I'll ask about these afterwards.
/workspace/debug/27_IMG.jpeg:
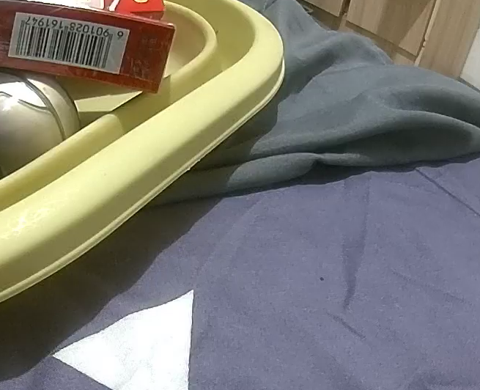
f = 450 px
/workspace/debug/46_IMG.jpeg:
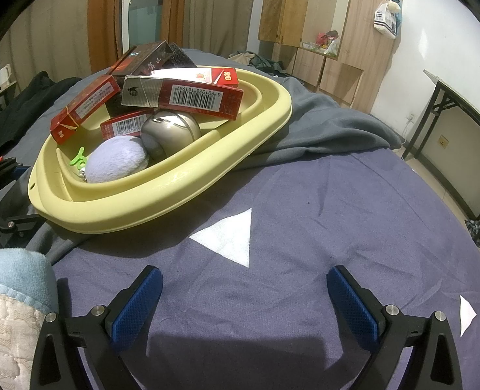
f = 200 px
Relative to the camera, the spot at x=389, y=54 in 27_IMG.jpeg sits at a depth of 1639 millimetres.
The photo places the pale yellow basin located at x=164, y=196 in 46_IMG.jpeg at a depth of 95 millimetres.
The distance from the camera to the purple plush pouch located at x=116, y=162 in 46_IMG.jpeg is 118 millimetres.
